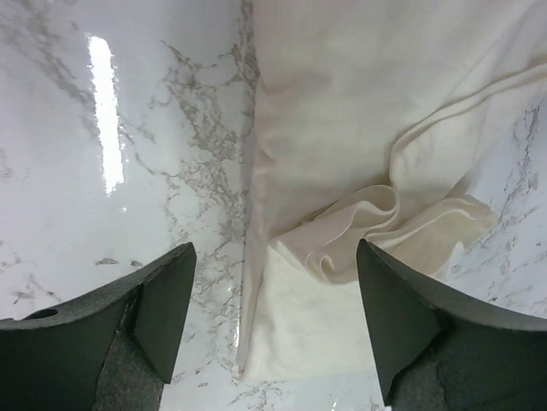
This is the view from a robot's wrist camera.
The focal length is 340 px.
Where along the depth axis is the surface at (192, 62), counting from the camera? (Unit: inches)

about 7.1 inches

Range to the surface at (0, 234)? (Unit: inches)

about 8.1 inches

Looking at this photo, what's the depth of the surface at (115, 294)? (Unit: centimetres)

about 8.7 centimetres

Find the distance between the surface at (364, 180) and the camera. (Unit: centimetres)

about 20.7 centimetres

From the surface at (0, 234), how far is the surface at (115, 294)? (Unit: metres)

about 0.177 metres

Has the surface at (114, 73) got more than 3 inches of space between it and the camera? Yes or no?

yes

